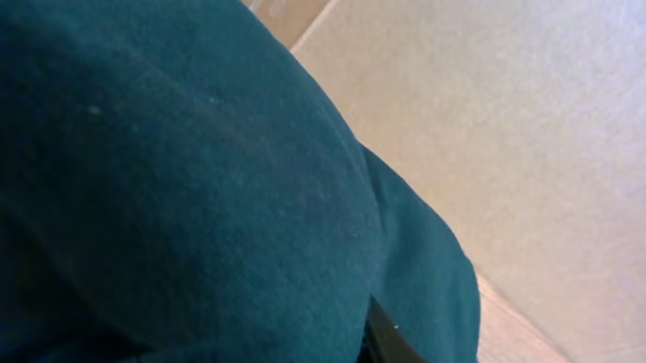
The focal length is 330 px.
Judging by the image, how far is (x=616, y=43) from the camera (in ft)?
0.988

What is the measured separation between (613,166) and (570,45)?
15.2 centimetres

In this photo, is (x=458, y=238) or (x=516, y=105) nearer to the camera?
(x=516, y=105)

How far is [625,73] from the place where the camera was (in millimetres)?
312

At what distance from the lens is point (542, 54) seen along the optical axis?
0.323 meters

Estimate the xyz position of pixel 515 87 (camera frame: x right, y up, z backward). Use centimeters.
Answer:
(20.4, 10.1, -34.8)

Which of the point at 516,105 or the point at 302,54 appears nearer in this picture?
the point at 516,105

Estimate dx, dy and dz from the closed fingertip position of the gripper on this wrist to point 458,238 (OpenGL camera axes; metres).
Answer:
(0.201, -0.050, -0.391)

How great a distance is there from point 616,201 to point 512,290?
0.203 meters

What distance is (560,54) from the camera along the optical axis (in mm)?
319

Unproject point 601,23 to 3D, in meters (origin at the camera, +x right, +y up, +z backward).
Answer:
(0.252, 0.144, -0.296)

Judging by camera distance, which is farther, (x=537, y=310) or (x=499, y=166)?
(x=537, y=310)

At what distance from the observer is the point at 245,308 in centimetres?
6.2

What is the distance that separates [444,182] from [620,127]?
0.188 metres

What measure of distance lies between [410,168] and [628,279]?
0.333 metres

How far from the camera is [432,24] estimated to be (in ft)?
1.111

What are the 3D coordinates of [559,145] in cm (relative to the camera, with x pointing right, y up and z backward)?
(26.7, 4.1, -36.8)

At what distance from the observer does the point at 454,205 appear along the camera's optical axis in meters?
0.456

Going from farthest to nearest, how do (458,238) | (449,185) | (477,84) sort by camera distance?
(458,238) → (449,185) → (477,84)

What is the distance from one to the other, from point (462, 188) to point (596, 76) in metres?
0.183

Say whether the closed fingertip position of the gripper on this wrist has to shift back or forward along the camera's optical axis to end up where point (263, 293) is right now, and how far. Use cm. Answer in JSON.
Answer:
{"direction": "back", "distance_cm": 3.1}

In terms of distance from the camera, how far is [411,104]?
1.291ft

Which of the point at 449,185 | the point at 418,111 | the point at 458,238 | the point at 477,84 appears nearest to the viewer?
the point at 477,84

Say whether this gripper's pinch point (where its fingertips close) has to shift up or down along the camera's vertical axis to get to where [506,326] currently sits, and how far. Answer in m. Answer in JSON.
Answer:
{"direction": "down", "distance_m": 0.171}

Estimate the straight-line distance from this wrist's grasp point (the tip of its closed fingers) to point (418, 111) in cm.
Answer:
34.3

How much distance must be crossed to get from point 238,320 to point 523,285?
0.562 metres

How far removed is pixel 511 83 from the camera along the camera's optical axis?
1.137ft
